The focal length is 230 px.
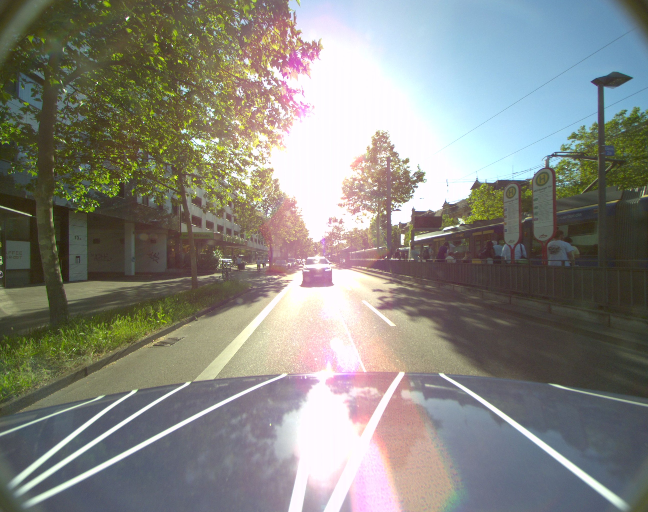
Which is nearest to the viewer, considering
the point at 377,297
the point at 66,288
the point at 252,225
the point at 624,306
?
the point at 624,306

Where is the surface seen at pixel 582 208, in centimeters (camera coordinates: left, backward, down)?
(-876, -774, -170)

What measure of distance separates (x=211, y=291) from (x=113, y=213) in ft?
39.0

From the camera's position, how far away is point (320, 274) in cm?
1436

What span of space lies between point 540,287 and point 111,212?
70.9 ft

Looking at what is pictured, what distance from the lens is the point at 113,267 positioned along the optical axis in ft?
71.6

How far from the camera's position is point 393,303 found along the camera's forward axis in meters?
8.13

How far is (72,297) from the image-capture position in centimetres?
938

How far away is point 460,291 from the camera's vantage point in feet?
26.4

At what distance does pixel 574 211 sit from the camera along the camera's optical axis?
8.09 metres

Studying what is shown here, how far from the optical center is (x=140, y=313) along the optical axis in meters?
5.68

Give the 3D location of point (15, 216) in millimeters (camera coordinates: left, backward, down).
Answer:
(13569, -9962, -1841)

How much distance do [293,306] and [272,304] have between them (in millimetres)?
1056

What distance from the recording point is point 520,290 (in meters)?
5.95

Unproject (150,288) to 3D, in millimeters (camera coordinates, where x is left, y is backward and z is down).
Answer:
(9312, -12102, 1597)

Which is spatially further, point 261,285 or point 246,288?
point 261,285

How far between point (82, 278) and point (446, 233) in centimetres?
2372

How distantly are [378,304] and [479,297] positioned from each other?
122 inches

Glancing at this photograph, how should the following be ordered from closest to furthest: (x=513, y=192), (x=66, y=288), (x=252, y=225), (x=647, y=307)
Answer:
1. (x=647, y=307)
2. (x=513, y=192)
3. (x=66, y=288)
4. (x=252, y=225)

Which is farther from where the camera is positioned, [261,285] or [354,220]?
[354,220]

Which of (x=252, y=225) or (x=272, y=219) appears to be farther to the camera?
(x=252, y=225)

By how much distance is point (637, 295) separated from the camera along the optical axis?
376cm

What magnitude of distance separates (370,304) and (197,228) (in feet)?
98.6
